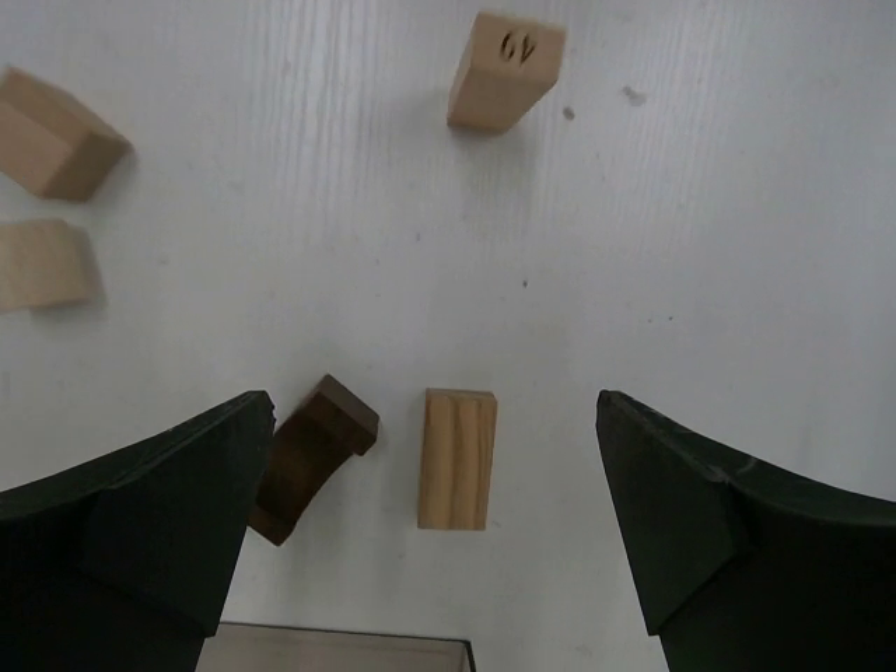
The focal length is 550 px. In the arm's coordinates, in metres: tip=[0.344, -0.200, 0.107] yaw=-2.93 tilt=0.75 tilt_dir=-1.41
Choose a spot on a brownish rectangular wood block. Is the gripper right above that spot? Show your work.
Brownish rectangular wood block: at (462, 419)
Where the gripper would land: (428, 354)
Offset right in the picture ≈ 0.014 m
Offset up in the picture ≈ -0.025 m
Picture right, in the arm's axes = (cos(yaw), sin(yaw)) = (cos(-2.93), sin(-2.93)) = (-0.978, -0.210)
Picture up, in the arm's axes = (-sin(yaw), cos(yaw)) = (0.210, -0.978)
Move = offset right * picture right + offset up * picture up = 0.014 * (-0.978, -0.210) + (-0.025) * (0.210, -0.978) = (-0.019, 0.022) m
Target = tip + move = (0.344, -0.200) + (-0.019, 0.022) = (0.325, -0.178) m
Distance to move = sqrt((-0.019)^2 + 0.022^2) = 0.029 m
Lined up (within 0.02 m)? 0.029 >= 0.02, so no
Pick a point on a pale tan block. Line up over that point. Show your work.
Pale tan block: at (45, 273)
Where the gripper would land: (428, 354)
Offset right in the picture ≈ -0.137 m
Offset up in the picture ≈ 0.035 m
Picture right, in the arm's axes = (cos(yaw), sin(yaw)) = (cos(-2.93), sin(-2.93)) = (-0.978, -0.210)
Picture up, in the arm's axes = (-sin(yaw), cos(yaw)) = (0.210, -0.978)
Move = offset right * picture right + offset up * picture up = -0.137 * (-0.978, -0.210) + 0.035 * (0.210, -0.978) = (0.141, -0.005) m
Target = tip + move = (0.344, -0.200) + (0.141, -0.005) = (0.485, -0.205) m
Distance to move = sqrt(0.141^2 + (-0.005)^2) = 0.141 m
Lined up to begin with (within 0.02 m)? 0.141 >= 0.02, so no
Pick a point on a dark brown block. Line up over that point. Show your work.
Dark brown block: at (333, 427)
Where the gripper would land: (428, 354)
Offset right in the picture ≈ -0.036 m
Offset up in the picture ≈ -0.023 m
Picture right, in the arm's axes = (cos(yaw), sin(yaw)) = (cos(-2.93), sin(-2.93)) = (-0.978, -0.210)
Picture up, in the arm's axes = (-sin(yaw), cos(yaw)) = (0.210, -0.978)
Move = offset right * picture right + offset up * picture up = -0.036 * (-0.978, -0.210) + (-0.023) * (0.210, -0.978) = (0.030, 0.030) m
Target = tip + move = (0.344, -0.200) + (0.030, 0.030) = (0.374, -0.170) m
Distance to move = sqrt(0.030^2 + 0.030^2) = 0.042 m
Lined up to begin with (within 0.02 m)? 0.042 >= 0.02, so no
